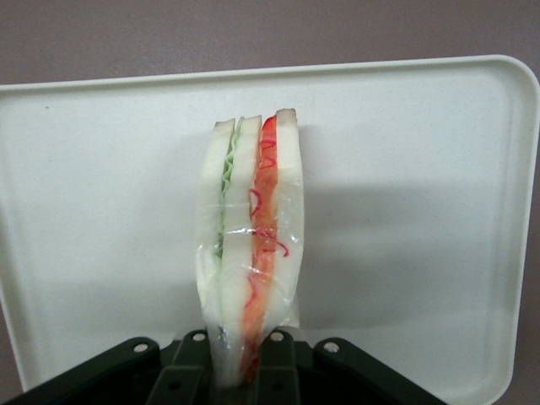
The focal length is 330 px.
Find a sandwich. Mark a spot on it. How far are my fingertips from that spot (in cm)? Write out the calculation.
Where the fingertips would meet: at (248, 311), depth ≈ 16.3 cm
Sandwich: at (250, 262), depth ≈ 13.0 cm
Forward = object depth - fingertip depth = 13.0 - 16.3 = -3.3 cm
Right of the fingertips ≈ 0.3 cm
Down from the fingertips ≈ -3.0 cm
Total distance = √(forward² + right² + down²) = √((-3.3)² + 0.3² + (-3.0)²) = 4.5 cm
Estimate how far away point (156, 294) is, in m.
0.246
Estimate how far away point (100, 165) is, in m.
0.226
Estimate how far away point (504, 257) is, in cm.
24.0
